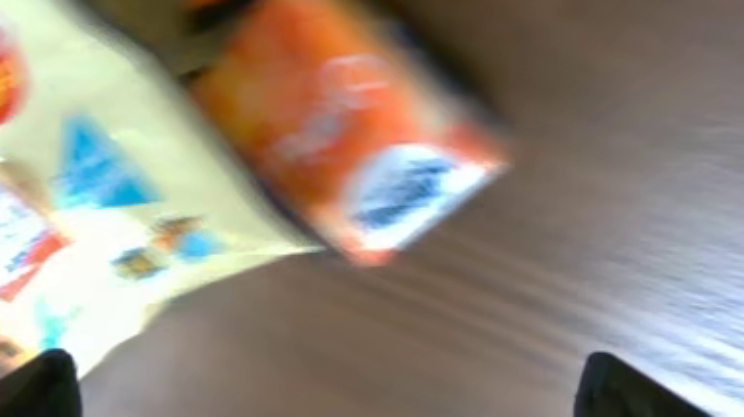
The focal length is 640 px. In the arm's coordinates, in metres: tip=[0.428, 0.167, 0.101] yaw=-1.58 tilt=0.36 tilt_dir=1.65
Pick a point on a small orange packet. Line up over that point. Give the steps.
Small orange packet: at (359, 138)
Spot straight below the gripper: (435, 155)
Gap right in the picture ≈ -0.020 m
Gap up in the picture ≈ 0.002 m
Picture right, in the arm's axes = (cos(yaw), sin(yaw)) = (cos(-1.58), sin(-1.58)) = (-0.009, -1.000)
Picture up, in the arm's axes = (-sin(yaw), cos(yaw)) = (1.000, -0.009)
Move = gap right × picture right + gap up × picture up = -0.020 × (-0.009, -1.000) + 0.002 × (1.000, -0.009) = (0.002, 0.020) m
Goal = tip + move = (0.428, 0.167) + (0.002, 0.020) = (0.430, 0.187) m
Distance to move = √(0.002² + 0.020²) = 0.02010 m
Lined up before moving (within 0.02 m)? 0.02010 ≥ 0.02, so no
